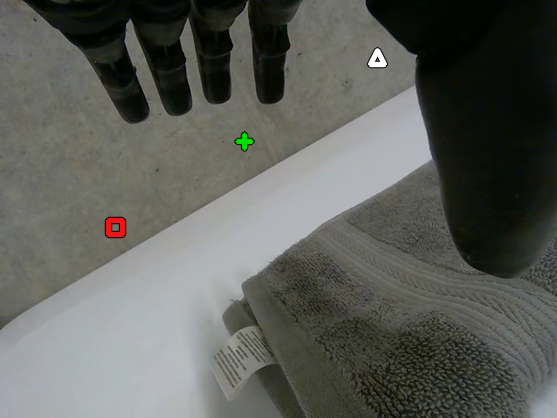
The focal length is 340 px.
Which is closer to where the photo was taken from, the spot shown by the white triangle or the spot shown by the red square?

The spot shown by the red square.

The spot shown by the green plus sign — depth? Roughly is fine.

66 cm.

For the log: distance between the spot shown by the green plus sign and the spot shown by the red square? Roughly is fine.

28 cm.

